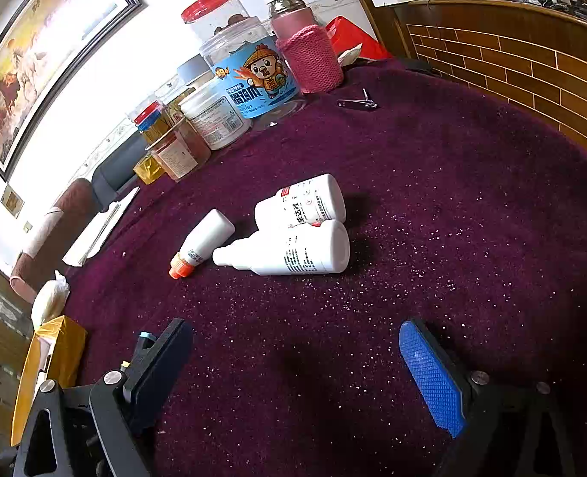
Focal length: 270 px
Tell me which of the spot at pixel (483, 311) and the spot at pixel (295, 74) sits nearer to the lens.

spot at pixel (483, 311)

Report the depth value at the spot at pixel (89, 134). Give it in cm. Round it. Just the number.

135

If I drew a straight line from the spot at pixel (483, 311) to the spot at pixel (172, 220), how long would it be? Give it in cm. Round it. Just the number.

34

